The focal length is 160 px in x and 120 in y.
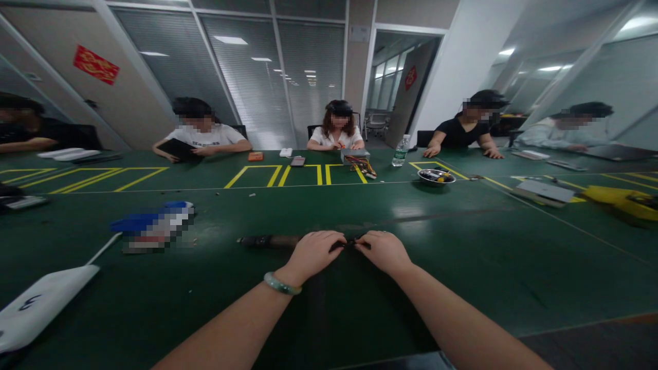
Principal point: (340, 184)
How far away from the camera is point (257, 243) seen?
388mm

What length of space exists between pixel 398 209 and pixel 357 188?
209 mm

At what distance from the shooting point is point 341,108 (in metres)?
1.113

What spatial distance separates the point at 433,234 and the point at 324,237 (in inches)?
12.31

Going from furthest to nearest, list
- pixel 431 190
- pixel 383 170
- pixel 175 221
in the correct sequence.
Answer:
pixel 383 170
pixel 431 190
pixel 175 221

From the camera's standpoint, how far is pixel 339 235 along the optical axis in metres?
0.389

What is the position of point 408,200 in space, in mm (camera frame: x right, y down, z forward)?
(271, 86, 631)

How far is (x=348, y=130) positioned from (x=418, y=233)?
114.1 centimetres

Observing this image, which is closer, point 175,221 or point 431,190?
point 175,221

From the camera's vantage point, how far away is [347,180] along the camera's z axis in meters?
0.763

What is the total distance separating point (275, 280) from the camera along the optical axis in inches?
11.09

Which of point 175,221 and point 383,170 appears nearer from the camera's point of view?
point 175,221

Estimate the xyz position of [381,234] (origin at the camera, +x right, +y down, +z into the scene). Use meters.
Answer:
(0.095, 0.157, 0.370)

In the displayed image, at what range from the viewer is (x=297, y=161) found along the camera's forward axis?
95.8cm

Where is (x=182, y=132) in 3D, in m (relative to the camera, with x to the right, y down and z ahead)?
(-1.160, -0.503, 1.160)

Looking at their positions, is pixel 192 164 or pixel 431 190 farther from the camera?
pixel 192 164

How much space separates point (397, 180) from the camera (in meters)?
0.781

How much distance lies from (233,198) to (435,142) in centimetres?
140.7

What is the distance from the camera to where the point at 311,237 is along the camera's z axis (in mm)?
369

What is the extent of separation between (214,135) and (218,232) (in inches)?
46.43

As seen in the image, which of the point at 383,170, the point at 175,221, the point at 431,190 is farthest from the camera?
the point at 383,170

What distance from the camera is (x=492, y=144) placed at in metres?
1.246

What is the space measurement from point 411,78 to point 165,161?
3421 millimetres
